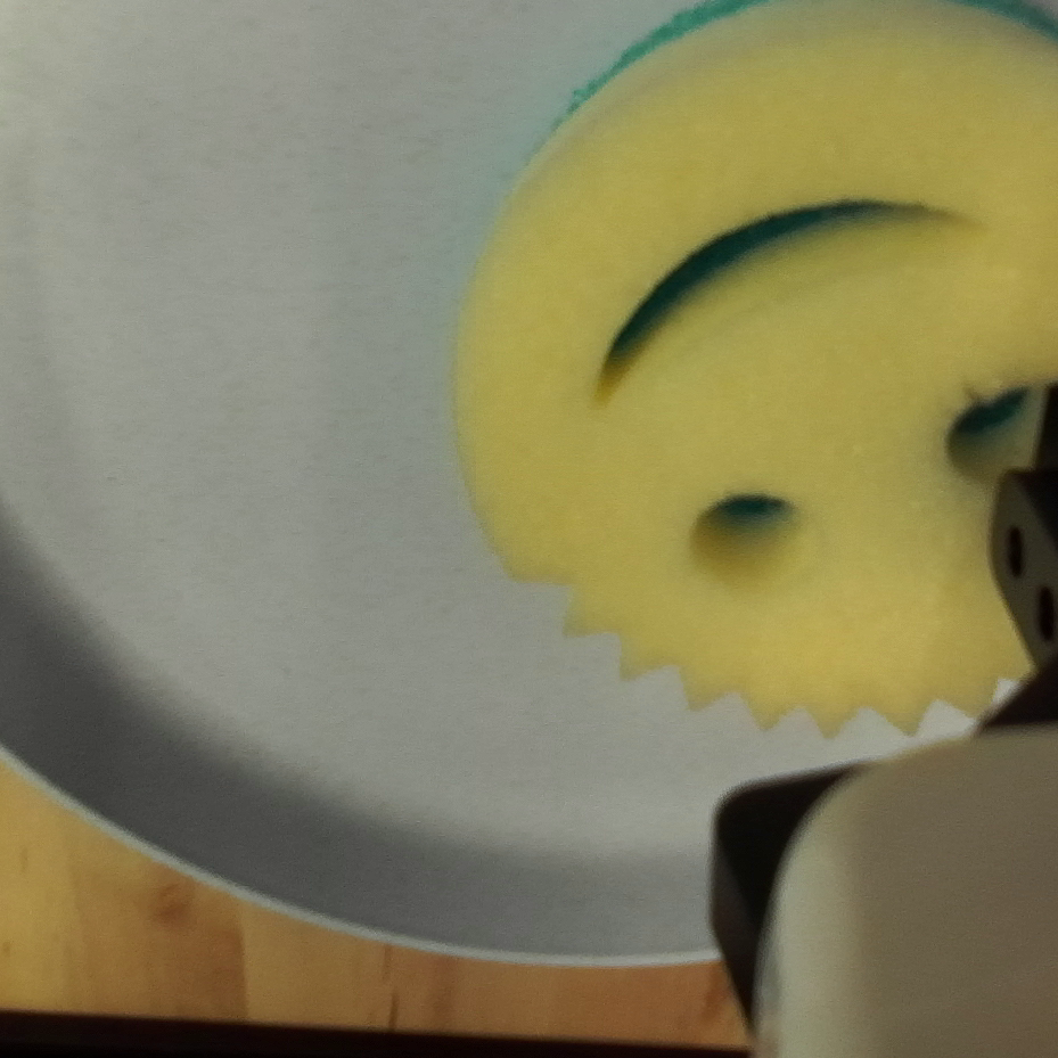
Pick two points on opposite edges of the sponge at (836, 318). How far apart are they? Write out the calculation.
Real span ≈ 9.5 cm
Opposite edges: (621, 666), (1019, 23)
Apparent span = √((1019 − 621)² + (666 − 23)²) = 756 px
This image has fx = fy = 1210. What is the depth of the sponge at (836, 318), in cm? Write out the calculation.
Depth = focal length × real span ÷ apparent span = 1210 × 9.5 ÷ 756 = 15.2 cm
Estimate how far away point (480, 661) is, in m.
0.22
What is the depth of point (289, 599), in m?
0.22
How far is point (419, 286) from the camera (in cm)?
18.6
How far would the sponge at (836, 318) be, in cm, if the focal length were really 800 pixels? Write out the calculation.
Depth = focal length × real span ÷ apparent span = 800 × 9.5 ÷ 756 = 10.1 cm
